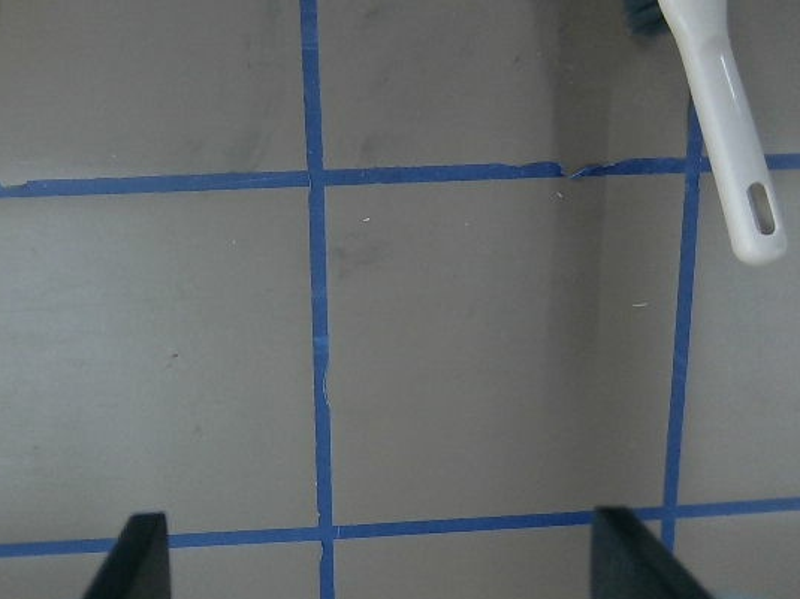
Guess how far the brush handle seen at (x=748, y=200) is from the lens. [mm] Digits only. 357
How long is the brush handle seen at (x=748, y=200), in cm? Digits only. 12.2
